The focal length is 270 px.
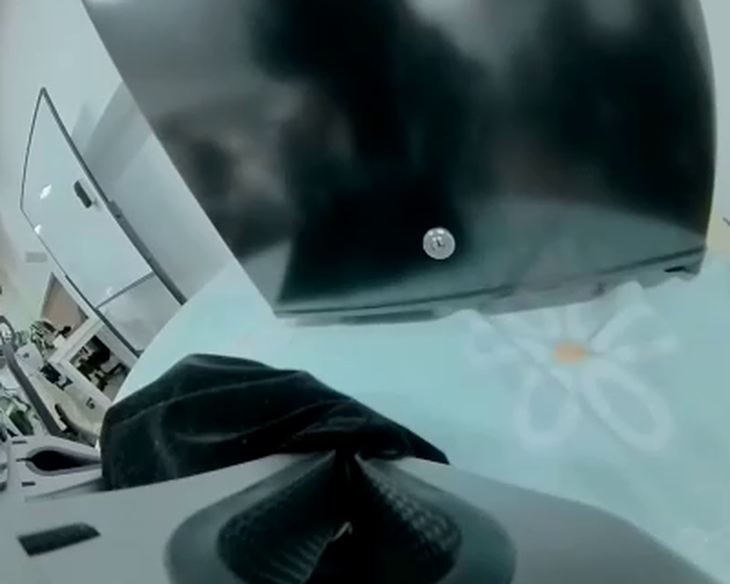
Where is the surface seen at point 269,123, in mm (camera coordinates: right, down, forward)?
(-63, -116, 165)

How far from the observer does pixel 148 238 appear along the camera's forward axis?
1271mm

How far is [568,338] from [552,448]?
81 mm

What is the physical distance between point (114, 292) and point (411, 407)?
66.79 inches

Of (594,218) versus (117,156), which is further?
(117,156)

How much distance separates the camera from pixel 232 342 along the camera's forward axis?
378 millimetres

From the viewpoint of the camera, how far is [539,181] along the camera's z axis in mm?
143

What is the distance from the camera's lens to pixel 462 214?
170 millimetres

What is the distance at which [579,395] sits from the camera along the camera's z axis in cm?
13.5

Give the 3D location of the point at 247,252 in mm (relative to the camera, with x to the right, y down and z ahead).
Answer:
(-115, -40, 255)

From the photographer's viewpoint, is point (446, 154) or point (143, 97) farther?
point (143, 97)

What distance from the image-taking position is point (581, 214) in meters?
0.146

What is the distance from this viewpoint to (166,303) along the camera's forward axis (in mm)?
1387

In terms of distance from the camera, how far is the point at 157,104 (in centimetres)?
17.3

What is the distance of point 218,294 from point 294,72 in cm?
54.9

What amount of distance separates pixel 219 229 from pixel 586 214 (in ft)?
0.975

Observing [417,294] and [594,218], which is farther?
[417,294]
